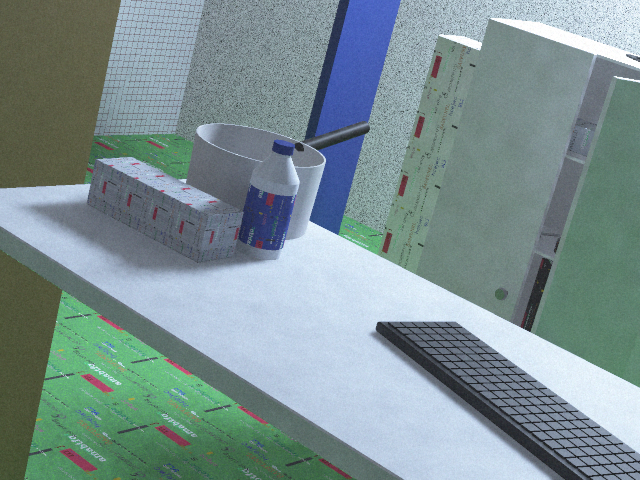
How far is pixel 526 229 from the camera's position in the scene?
9.118 feet

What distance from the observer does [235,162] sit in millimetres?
1859

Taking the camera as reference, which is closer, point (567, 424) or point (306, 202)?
point (567, 424)

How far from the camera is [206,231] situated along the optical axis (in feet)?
5.641

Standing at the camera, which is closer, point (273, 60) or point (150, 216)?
point (150, 216)

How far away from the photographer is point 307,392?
1423 millimetres

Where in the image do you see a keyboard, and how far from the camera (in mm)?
[515, 401], 1502 mm

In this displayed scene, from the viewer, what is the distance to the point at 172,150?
5.384 m

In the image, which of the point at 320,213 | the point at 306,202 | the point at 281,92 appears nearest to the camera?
the point at 306,202

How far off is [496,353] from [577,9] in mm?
2991

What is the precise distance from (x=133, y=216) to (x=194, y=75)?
3.831 meters

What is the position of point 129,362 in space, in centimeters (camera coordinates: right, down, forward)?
(-48.8, 31.4, 332.3)

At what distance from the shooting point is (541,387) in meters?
1.565

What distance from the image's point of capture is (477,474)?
4.381 feet

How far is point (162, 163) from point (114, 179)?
132.86 inches

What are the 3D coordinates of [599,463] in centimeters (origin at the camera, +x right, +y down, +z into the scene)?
(30.1, 24.1, 139.7)

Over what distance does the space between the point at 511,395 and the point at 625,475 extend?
0.597ft

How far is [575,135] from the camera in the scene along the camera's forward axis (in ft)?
9.055
